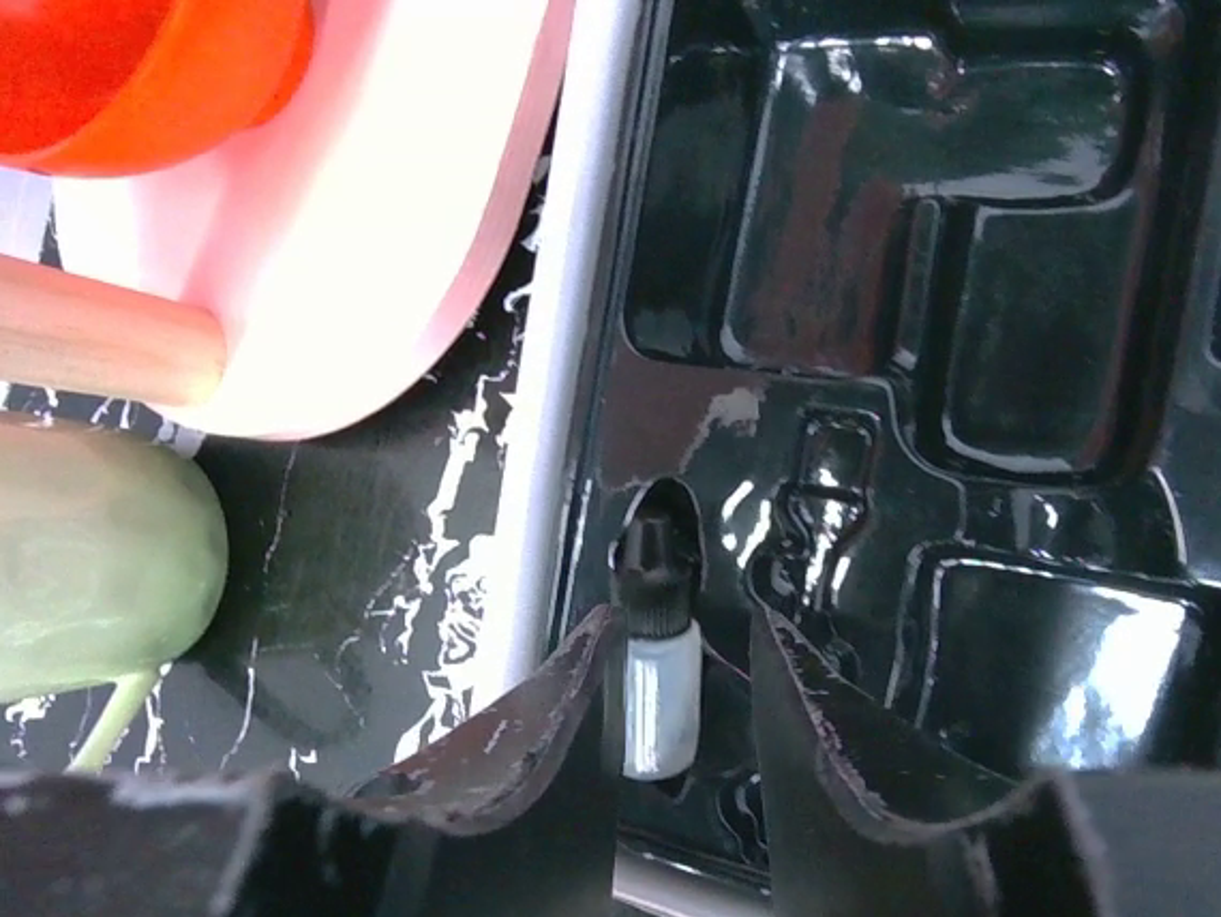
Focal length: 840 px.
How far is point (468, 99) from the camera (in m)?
0.215
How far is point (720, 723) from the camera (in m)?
0.161
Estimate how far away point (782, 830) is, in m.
0.098
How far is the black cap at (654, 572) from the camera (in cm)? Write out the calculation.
Physical size ≈ 2.4 cm
Opposite edges: (654, 513), (654, 637)
Apparent size = 637 - 513 = 124 px
Depth = focal length × physical size / apparent size = 840 × 2.4 / 124 = 16.3 cm
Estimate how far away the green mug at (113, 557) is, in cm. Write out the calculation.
Physical size ≈ 9.9 cm
Opposite edges: (113, 433), (113, 748)
Apparent size = 748 - 433 = 315 px
Depth = focal length × physical size / apparent size = 840 × 9.9 / 315 = 26.4 cm
